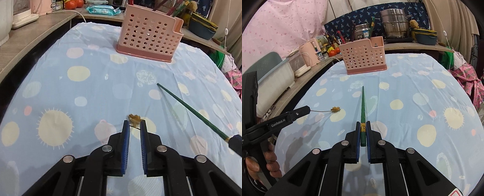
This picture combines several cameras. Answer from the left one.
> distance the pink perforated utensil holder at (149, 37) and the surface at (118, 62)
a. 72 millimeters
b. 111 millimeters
b. 111 millimeters
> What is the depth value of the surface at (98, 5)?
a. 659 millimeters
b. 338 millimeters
a. 659 millimeters
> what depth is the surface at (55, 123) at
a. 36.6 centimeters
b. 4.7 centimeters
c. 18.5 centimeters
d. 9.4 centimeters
c. 18.5 centimeters
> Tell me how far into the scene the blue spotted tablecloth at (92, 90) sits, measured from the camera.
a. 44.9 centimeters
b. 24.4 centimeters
b. 24.4 centimeters
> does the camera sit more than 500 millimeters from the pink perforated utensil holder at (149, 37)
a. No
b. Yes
a. No
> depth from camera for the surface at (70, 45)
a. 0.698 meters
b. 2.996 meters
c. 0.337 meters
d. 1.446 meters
c. 0.337 meters
